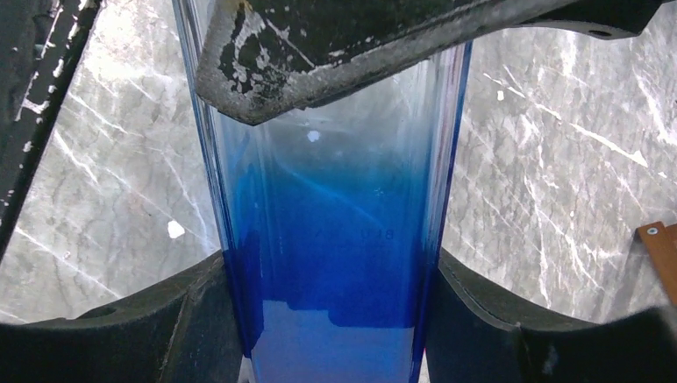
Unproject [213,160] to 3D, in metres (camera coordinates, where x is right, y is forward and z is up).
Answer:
(-0.027, 0.084, 0.007)

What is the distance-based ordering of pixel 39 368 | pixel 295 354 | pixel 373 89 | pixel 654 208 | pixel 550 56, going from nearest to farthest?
1. pixel 39 368
2. pixel 373 89
3. pixel 295 354
4. pixel 550 56
5. pixel 654 208

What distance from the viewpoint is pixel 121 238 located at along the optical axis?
213 millimetres

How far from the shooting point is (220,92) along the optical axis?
6.5cm

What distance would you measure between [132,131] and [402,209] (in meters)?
0.180

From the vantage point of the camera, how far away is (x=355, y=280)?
0.099 meters

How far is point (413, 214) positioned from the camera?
0.297ft

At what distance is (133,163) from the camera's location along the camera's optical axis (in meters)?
0.213

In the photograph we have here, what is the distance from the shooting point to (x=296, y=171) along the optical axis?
0.084m

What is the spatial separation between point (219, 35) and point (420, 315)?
87 mm

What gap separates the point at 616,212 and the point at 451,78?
13.46 inches

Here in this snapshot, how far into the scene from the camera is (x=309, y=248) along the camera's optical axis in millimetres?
94

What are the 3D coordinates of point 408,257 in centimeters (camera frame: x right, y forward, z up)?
(1.8, 9.7, -1.7)

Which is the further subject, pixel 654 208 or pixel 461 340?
pixel 654 208

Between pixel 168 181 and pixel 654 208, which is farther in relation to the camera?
pixel 654 208

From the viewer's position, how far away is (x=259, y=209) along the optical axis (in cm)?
8.9

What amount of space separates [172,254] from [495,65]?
0.257 metres

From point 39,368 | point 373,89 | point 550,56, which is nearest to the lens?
point 39,368

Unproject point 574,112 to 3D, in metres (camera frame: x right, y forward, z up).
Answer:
(0.195, 0.307, 0.065)

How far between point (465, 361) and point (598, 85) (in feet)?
1.082

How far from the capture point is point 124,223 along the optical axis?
21.3cm

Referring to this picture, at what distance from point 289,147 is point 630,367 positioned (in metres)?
0.065

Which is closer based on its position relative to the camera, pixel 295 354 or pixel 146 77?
pixel 295 354
